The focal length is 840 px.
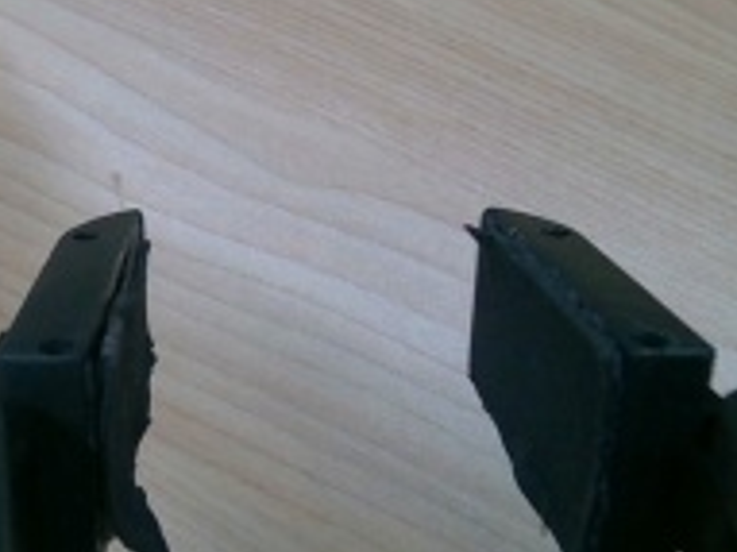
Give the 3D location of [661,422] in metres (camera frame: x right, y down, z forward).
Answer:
(0.024, 0.012, 0.075)

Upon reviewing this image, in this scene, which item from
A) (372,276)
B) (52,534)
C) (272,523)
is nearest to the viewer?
(52,534)

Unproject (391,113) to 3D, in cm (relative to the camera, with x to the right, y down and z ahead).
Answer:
(0.5, -3.9, 20.4)

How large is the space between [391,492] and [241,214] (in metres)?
0.069

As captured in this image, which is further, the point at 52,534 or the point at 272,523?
the point at 272,523

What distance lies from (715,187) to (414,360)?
0.266 feet

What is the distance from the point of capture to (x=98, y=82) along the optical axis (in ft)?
0.666

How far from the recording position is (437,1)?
219 millimetres

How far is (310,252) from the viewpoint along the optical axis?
7.40 inches

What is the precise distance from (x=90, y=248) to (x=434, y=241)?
11.1 centimetres

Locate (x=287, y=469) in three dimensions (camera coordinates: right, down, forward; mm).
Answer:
(-16, 38, 168)

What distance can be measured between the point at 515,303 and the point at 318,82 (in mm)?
128

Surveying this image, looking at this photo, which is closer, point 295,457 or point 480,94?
point 295,457

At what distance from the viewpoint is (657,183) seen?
0.201 metres

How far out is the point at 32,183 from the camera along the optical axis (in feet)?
0.624

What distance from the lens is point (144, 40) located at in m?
0.209

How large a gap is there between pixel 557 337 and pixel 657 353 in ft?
0.039

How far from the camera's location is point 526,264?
91 millimetres

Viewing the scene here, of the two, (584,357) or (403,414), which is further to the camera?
(403,414)

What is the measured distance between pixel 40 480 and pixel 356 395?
0.356 feet

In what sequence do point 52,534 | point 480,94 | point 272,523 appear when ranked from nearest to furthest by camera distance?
point 52,534, point 272,523, point 480,94

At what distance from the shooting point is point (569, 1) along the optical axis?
0.222 meters

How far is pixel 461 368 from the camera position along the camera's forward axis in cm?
17.9
